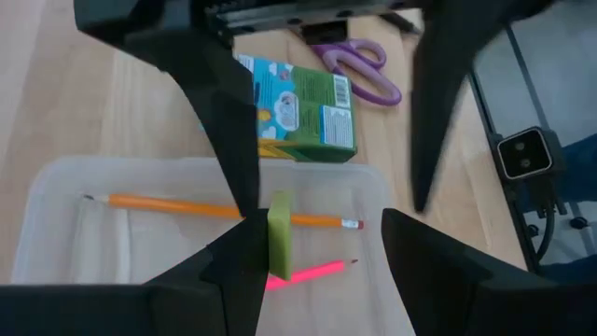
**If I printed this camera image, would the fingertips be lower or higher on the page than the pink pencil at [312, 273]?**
In the camera image, the fingertips appear higher than the pink pencil at [312, 273].

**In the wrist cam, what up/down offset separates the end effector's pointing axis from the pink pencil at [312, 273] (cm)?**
Nudge it 8.3 centimeters down.

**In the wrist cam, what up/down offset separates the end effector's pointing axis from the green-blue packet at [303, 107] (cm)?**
Nudge it 2.2 centimeters up.

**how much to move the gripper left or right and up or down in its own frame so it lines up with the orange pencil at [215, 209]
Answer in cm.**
Go 6.9 centimeters to the left and 3.9 centimeters down.

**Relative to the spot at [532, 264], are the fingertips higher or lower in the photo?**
The fingertips are higher in the photo.

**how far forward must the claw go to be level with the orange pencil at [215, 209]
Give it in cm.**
Something like 8.7 centimeters.

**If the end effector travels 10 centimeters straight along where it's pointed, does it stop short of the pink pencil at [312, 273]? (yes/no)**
No

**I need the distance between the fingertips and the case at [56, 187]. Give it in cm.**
roughly 15.3 centimeters

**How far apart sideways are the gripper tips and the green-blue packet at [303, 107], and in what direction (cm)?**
Close to 0.8 centimeters to the left.

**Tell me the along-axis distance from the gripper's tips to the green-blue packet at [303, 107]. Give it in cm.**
It's 13.7 centimeters.

